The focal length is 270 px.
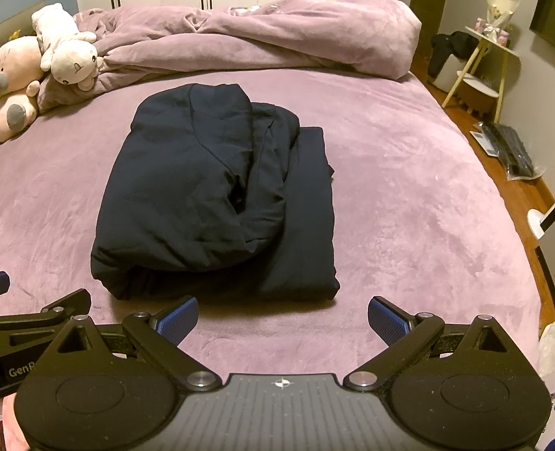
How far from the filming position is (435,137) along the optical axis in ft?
1.665

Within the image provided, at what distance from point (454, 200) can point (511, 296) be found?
18.9 centimetres

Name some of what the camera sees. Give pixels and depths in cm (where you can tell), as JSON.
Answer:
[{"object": "small yellow side table", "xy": [502, 77]}, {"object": "dark navy garment", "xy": [213, 191], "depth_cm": 24.4}, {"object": "rumpled purple duvet", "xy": [260, 41], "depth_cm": 66.2}, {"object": "black keyboard", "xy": [510, 151], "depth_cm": 123.3}, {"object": "purple bed", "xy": [407, 206], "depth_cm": 38.3}]

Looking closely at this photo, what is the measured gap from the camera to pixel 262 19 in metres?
0.638

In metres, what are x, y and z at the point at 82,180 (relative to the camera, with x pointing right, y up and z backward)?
(-0.388, 0.093, -0.437)

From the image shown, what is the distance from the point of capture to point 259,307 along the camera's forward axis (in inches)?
11.45

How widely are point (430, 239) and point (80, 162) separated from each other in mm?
678

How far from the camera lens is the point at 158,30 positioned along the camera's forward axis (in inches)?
26.17

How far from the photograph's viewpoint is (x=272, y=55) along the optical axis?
678 millimetres

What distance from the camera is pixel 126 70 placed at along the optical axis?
2.205ft

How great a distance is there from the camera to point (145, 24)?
0.652 meters

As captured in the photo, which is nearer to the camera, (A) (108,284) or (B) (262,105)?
(A) (108,284)

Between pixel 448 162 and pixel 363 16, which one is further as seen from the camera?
pixel 363 16

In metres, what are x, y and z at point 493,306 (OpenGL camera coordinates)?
(0.304, -0.112, -0.283)

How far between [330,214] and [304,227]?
0.036 metres

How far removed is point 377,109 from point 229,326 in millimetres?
551

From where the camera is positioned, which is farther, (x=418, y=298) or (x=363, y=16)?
(x=363, y=16)

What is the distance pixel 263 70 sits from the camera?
2.285 ft
